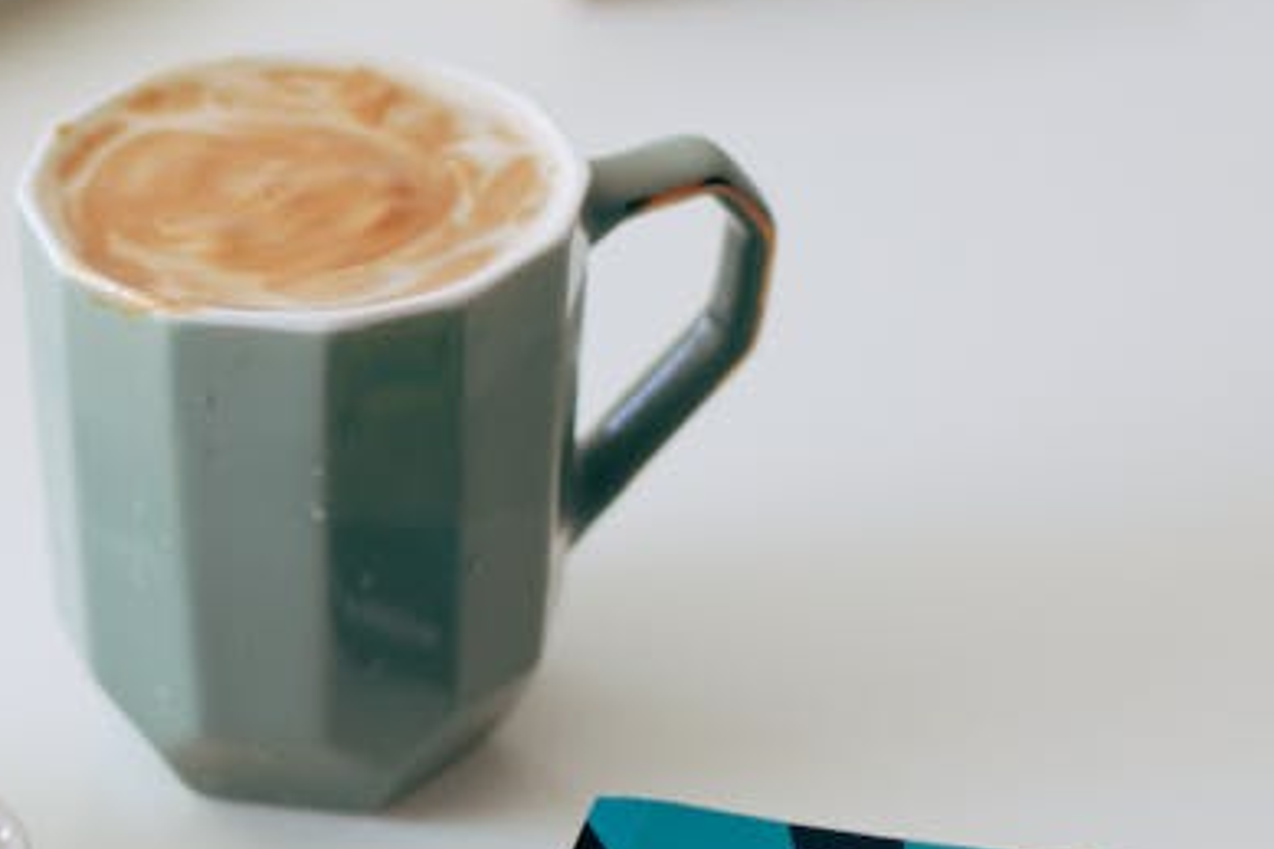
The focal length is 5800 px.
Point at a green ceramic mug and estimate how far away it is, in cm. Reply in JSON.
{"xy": [338, 398], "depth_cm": 84.8}
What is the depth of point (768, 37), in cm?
110.6
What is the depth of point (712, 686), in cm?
92.3
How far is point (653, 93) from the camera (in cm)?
109.0
